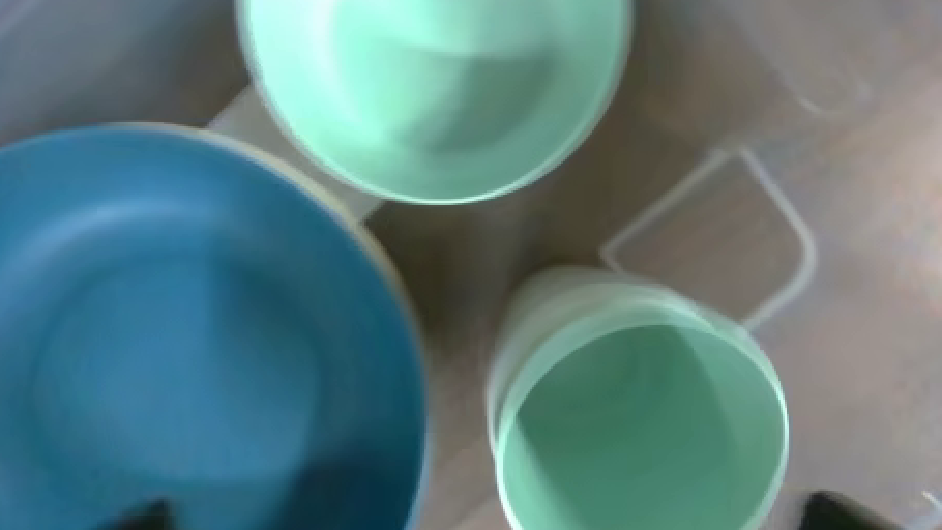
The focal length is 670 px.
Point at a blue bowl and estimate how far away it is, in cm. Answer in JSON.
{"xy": [125, 336], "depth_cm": 27.1}
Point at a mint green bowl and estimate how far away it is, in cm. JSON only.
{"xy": [437, 30], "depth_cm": 25.4}
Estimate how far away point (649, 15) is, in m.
0.28
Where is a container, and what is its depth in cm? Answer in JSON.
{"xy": [822, 177], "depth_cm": 29.0}
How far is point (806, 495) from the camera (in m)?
0.32
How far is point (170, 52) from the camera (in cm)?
27.3
